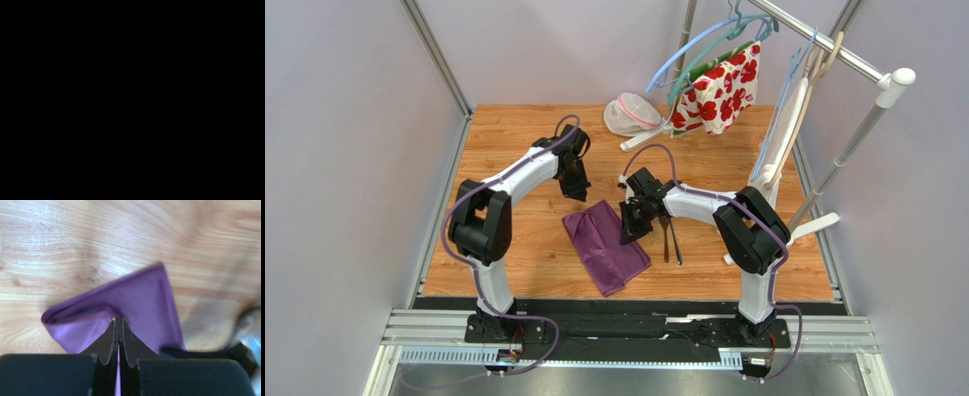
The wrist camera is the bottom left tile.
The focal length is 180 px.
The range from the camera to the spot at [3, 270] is 16.1 cm.
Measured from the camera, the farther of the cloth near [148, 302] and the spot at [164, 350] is the spot at [164, 350].
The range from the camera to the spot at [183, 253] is 20.1 cm.
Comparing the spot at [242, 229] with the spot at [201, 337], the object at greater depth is the spot at [201, 337].
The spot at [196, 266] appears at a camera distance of 21.6 cm.
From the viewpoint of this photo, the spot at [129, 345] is 8.9 cm away.
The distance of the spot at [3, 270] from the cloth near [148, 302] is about 16.3 cm.
